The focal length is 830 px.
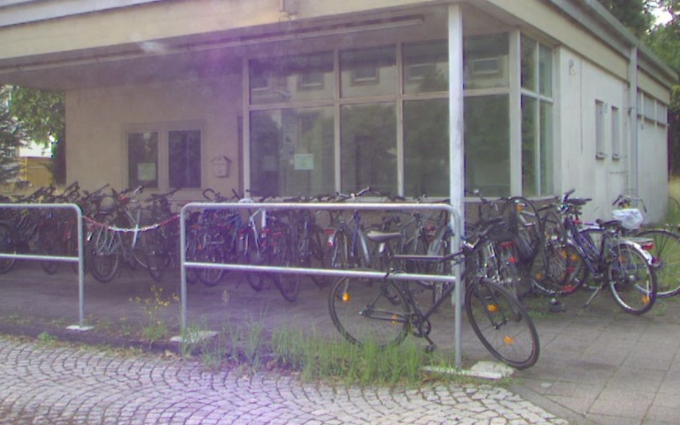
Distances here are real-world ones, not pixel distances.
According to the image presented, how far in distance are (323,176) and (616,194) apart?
19.1 ft

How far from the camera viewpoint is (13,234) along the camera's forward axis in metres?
11.8

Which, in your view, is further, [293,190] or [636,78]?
[636,78]

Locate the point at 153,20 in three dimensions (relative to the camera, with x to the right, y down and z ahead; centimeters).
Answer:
(-231, -229, 991)

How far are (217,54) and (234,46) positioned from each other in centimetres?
131

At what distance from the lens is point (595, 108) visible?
558 inches

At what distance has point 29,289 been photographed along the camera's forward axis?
32.6 feet

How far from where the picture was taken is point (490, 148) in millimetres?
14728

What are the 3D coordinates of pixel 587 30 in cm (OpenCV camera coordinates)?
(372, -269, 1315)

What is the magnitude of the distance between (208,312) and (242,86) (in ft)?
21.2

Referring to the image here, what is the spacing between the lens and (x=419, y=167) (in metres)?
14.9

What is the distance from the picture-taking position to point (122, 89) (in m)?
15.3

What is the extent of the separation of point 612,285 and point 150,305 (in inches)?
185

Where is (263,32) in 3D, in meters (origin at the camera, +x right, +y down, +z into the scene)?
(-0.92, -2.06, 9.70)

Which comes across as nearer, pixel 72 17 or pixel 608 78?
pixel 72 17

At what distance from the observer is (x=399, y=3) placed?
8.55 metres

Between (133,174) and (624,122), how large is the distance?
31.3 ft

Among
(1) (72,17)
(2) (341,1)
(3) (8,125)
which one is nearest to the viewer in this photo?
(2) (341,1)

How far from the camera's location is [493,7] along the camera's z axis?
891cm

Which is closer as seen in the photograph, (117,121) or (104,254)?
(104,254)

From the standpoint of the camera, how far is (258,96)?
11701 millimetres

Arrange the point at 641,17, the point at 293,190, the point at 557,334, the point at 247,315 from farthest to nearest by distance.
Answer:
the point at 641,17 → the point at 293,190 → the point at 247,315 → the point at 557,334

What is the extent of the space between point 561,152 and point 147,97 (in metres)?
7.41
